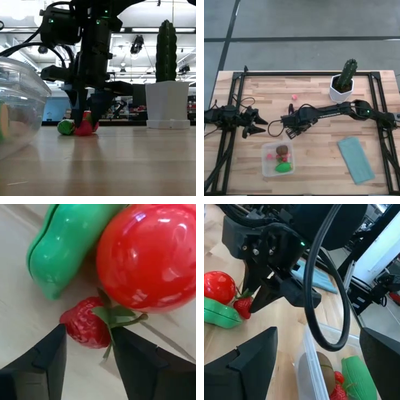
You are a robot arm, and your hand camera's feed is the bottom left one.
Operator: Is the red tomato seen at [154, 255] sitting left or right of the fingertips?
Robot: right
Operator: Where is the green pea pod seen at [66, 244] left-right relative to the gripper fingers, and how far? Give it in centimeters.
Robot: left: 1.6 cm
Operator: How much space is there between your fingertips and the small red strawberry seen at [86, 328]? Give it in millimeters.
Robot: 7 mm
